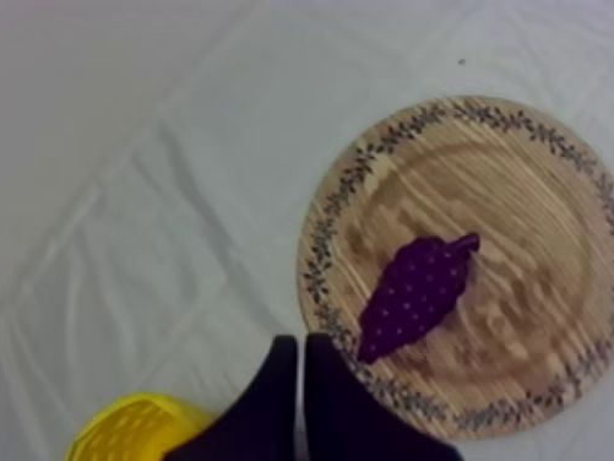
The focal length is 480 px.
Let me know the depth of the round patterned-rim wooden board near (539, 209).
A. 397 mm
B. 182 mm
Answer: A
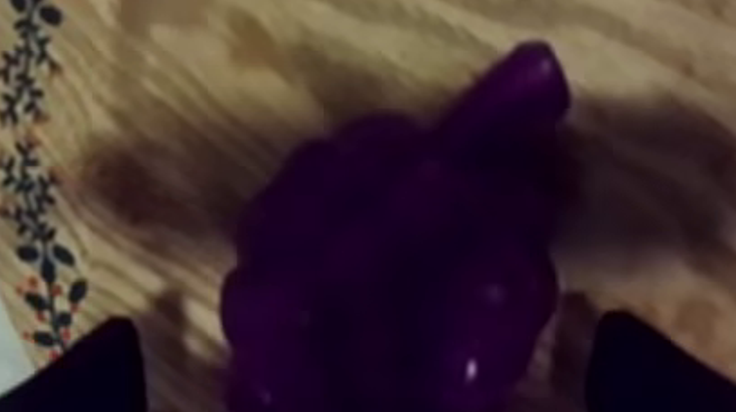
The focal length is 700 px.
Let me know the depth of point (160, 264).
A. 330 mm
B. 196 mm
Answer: B
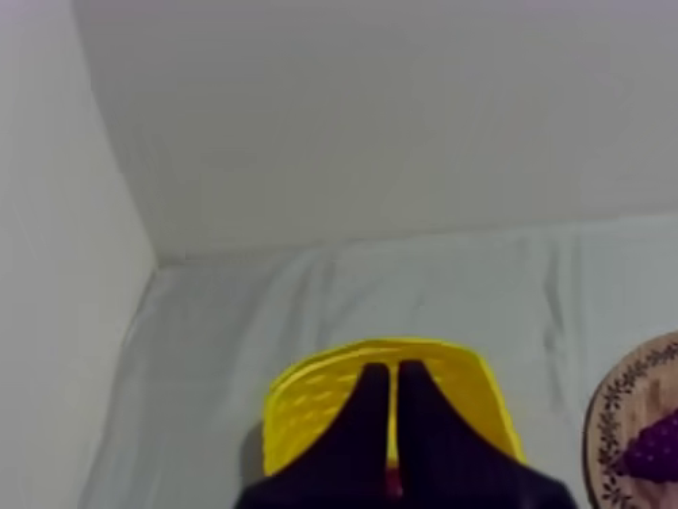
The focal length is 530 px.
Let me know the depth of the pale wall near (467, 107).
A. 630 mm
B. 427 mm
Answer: A
